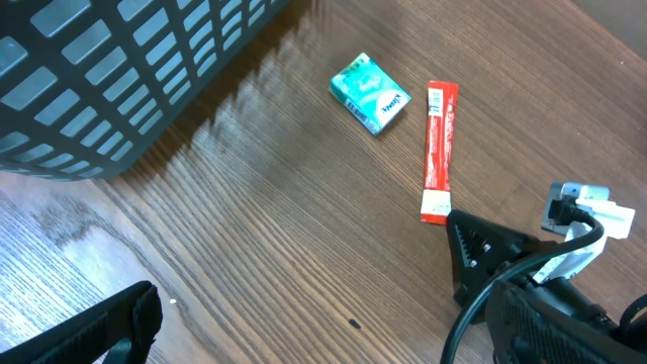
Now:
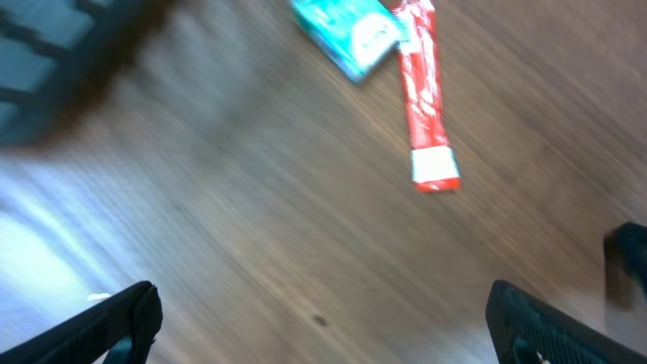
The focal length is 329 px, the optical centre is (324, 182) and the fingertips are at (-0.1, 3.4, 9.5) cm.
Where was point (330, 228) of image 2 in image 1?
[360, 246]
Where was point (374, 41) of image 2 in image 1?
[391, 107]
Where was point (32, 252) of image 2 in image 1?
[121, 262]
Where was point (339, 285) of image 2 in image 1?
[369, 293]
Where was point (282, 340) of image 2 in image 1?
[323, 340]
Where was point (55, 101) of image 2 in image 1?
[151, 143]
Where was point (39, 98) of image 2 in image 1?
[145, 139]
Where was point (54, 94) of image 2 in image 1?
[154, 137]
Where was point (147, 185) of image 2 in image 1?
[213, 210]
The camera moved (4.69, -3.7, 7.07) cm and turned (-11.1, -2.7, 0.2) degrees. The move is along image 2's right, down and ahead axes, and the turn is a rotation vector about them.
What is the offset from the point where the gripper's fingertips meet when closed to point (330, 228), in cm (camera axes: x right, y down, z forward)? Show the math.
Match in image 1: (360, 246)
Lens distortion: small
With the camera's turn undone = (360, 246) rotated by (11.1, 2.7, -0.2) degrees = (375, 182)
Shift in y = 182 - 228 = -46 px
Pixels from centre = 182 - 182 = 0 px
Depth = (focal length * move down - pixels from centre * move ahead) / shift = (329 * (-3.7) - 0 * 7.07) / (-46) = (-1217.3 - 0) / (-46) = -1217.3 / (-46) = 26.5 cm
Right of the camera = (x - centre x) * depth / focal length = (330 - 324) * 26.5 / 329 = 0.5 cm
Down from the camera = (y - centre y) * depth / focal length = (228 - 182) * 26.5 / 329 = 3.7 cm
From the fingertips = (right, down, depth) - fingertips = (0.5, 3.7, 26.5) - (-0.1, 3.4, 9.5) = (0.6, 0.3, 17.0) cm
Would the fingertips close on that exact spot? no
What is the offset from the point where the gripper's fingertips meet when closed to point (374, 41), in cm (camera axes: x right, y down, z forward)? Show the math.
Match in image 1: (391, 107)
Lens distortion: small
With the camera's turn undone = (391, 107) rotated by (11.1, 2.7, -0.2) degrees = (412, 34)
Shift in x = 412 - 374 = 38 px
Pixels from centre = 412 - 324 = 88 px
Depth = (focal length * move right - pixels from centre * move ahead) / shift = (329 * 4.69 - 88 * 7.07) / 38 = (1543.01 - 622.16) / 38 = 920.85 / 38 = 24.2 cm
Right of the camera = (x - centre x) * depth / focal length = (374 - 324) * 24.2 / 329 = 3.7 cm
Down from the camera = (y - centre y) * depth / focal length = (41 - 182) * 24.2 / 329 = -10.4 cm
From the fingertips = (right, down, depth) - fingertips = (3.7, -10.4, 24.2) - (-0.1, 3.4, 9.5) = (3.8, -13.8, 14.7) cm
Would the fingertips close on that exact spot? no
